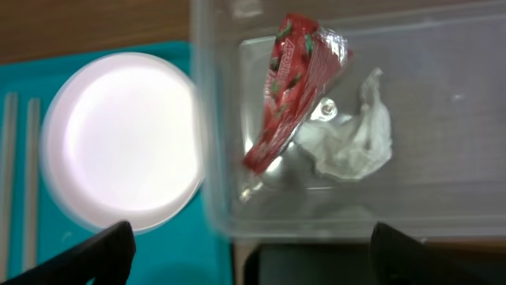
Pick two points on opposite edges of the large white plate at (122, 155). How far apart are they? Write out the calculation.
Real size: about 17.6 cm
Opposite edges: (41, 141), (200, 141)
Apparent size = 200 - 41 = 159 px
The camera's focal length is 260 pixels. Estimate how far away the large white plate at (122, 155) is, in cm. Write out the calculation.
Distance = focal length * real size / apparent size = 260 * 17.6 / 159 = 28.8 cm
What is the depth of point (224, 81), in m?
0.27
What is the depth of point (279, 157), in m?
0.26
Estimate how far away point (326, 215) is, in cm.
24.8
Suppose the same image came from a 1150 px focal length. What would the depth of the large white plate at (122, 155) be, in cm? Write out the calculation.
Distance = focal length * real size / apparent size = 1150 * 17.6 / 159 = 127.3 cm
